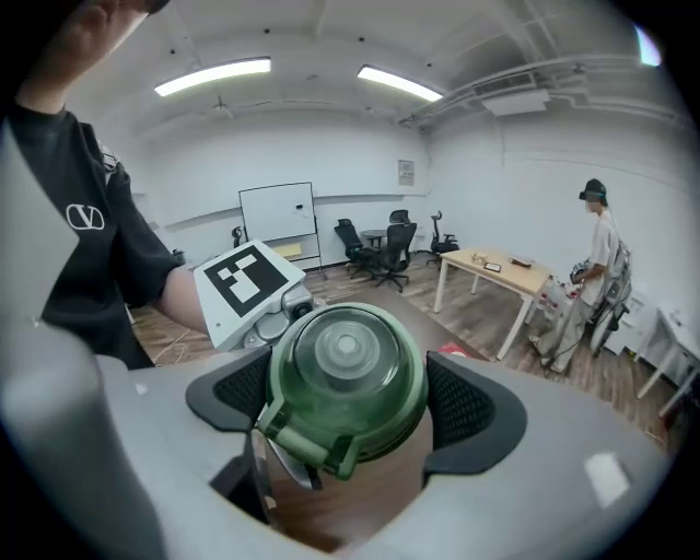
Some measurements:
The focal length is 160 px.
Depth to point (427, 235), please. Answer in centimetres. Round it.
It's 398 cm away.

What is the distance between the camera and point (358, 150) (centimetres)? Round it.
Roughly 276 cm from the viewpoint.

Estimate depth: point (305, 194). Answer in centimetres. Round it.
Its depth is about 265 cm.

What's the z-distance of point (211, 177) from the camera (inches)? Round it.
About 82 in.

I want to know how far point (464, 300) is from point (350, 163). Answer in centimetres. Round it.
Straight line: 309 cm.

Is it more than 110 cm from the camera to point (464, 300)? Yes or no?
yes

